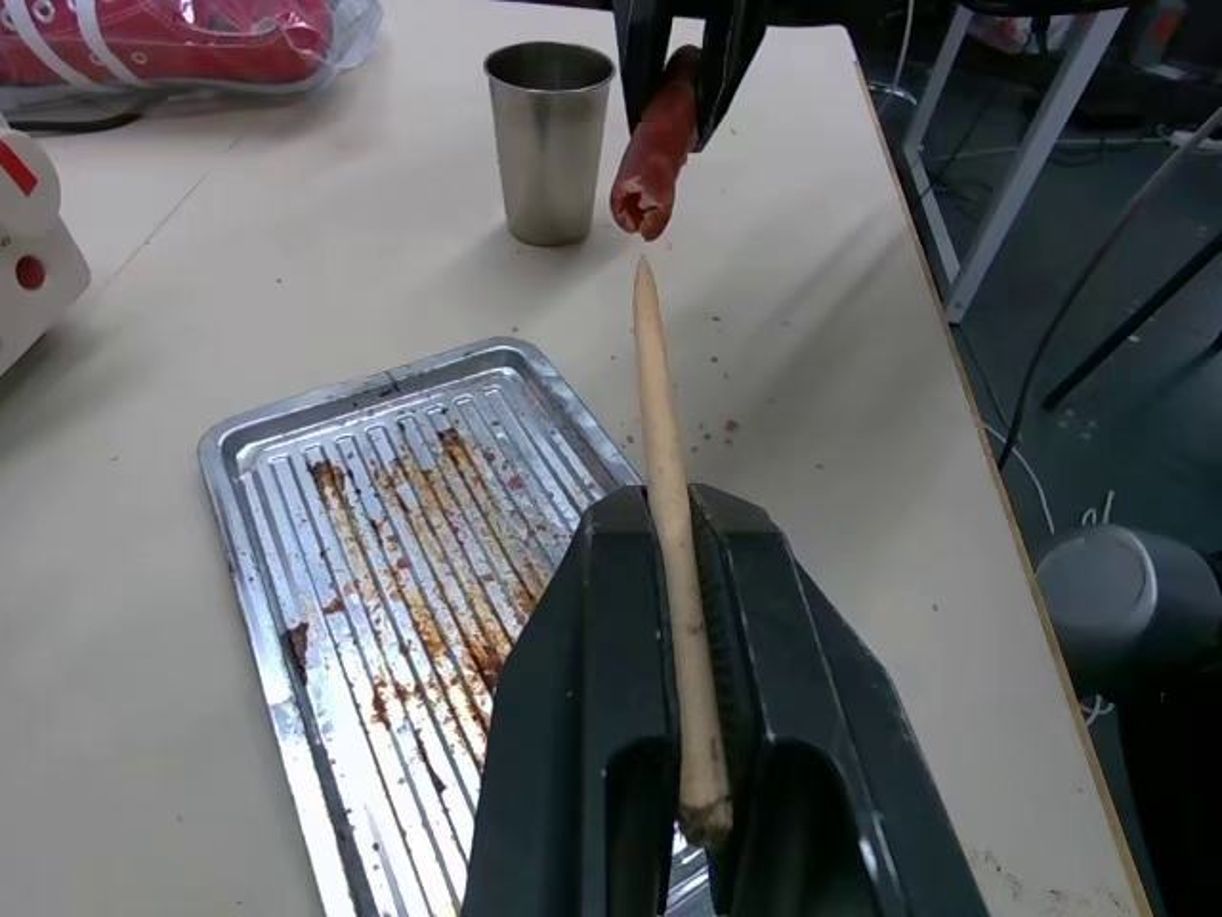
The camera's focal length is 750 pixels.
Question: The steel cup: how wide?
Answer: About 5.1 cm across.

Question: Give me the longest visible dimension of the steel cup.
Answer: It measures roughly 9.9 cm.

